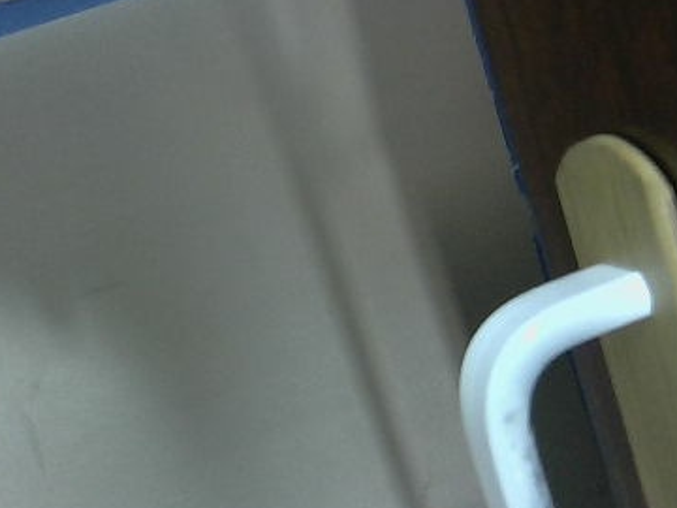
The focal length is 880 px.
The range from the camera to the white bent handle at column 523, row 437 is 18.3 centimetres.
The depth at the point at column 388, row 450 is 30.7 centimetres.
The z-distance from the camera to the point at column 480, row 170 is 30.2 centimetres.
